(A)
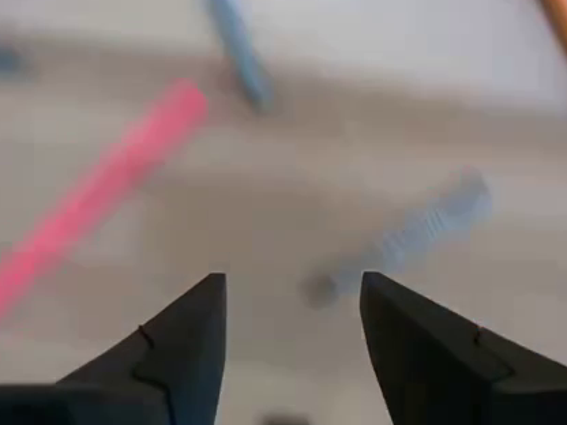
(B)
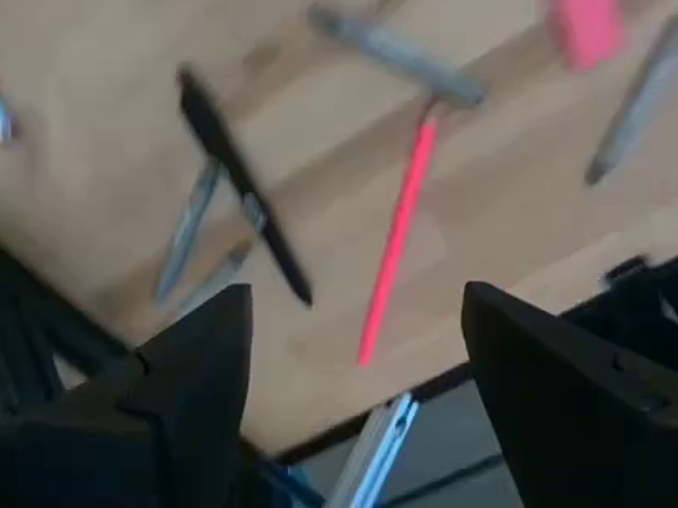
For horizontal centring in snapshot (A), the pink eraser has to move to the right.
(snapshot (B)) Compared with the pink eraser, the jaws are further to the left in the image.
